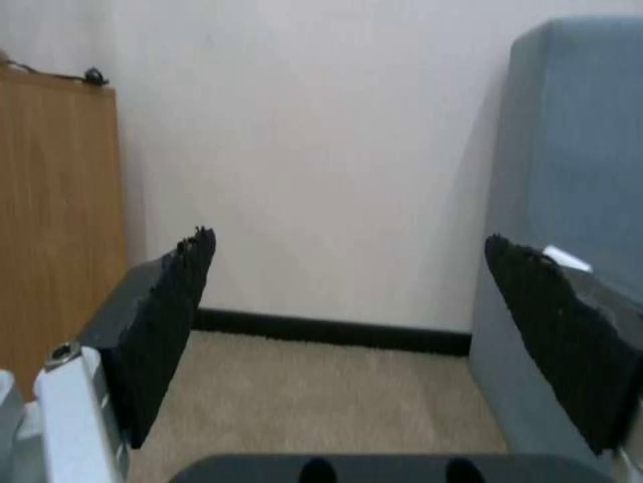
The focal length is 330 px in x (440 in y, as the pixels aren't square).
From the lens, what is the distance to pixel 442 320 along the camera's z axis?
84.2 centimetres

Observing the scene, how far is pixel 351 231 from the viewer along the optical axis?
2.643 feet

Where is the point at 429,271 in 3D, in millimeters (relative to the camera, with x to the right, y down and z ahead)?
(267, 53, 817)

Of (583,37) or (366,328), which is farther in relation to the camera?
(366,328)

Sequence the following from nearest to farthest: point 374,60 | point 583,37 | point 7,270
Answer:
point 7,270 < point 583,37 < point 374,60

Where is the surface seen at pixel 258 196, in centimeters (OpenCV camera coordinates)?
(-15.6, -8.5, 79.7)

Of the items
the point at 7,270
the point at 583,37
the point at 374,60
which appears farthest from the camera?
the point at 374,60

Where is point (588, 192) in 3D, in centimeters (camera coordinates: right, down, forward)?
(46.4, -6.6, 56.8)

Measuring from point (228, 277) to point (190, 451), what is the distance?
347 mm

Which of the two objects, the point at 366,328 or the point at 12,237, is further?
the point at 366,328

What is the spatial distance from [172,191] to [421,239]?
61.7cm

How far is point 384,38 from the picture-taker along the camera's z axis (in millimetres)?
722

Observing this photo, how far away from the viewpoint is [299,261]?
2.703 ft

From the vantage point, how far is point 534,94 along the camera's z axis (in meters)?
0.598

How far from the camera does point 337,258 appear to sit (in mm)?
820

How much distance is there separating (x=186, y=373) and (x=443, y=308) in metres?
0.625

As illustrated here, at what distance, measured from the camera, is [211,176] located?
79.1 cm

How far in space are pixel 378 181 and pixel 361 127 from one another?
0.340 feet

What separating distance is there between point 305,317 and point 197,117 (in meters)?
0.450

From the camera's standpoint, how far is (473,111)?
740 mm

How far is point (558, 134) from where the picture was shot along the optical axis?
1.870 ft

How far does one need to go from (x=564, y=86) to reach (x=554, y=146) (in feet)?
0.256

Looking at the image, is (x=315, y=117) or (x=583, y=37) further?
(x=315, y=117)
